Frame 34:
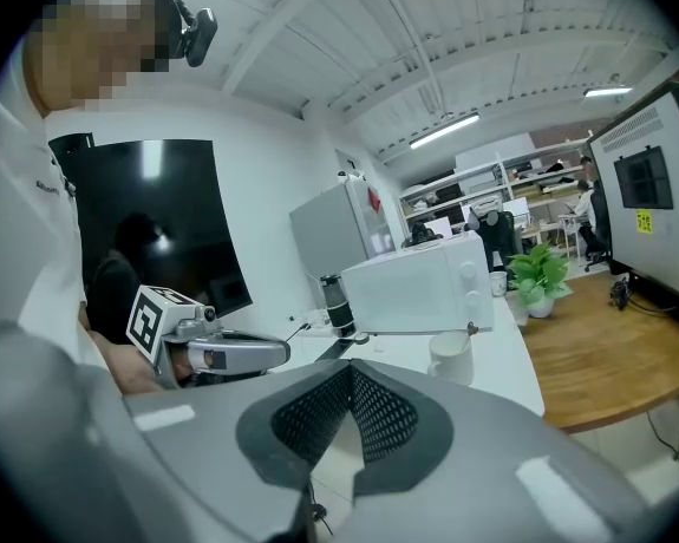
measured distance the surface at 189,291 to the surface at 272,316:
64.8 cm
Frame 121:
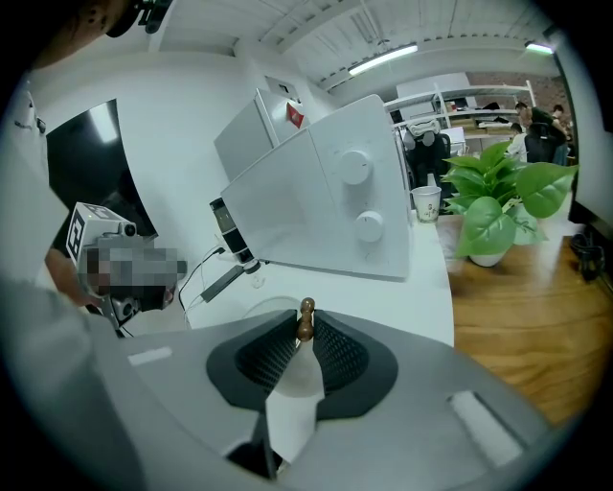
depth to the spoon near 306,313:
10.6 cm
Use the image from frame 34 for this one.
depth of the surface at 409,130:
263.3 cm
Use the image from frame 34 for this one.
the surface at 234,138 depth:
107.0 cm
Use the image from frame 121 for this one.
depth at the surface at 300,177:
21.4 cm
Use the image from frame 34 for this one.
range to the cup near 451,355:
26.2 cm
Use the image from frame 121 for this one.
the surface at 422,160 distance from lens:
107.9 cm
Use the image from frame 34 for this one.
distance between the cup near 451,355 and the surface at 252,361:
31.0 cm
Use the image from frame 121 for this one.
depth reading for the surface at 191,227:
82.5 cm
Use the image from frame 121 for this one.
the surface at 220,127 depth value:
90.0 cm
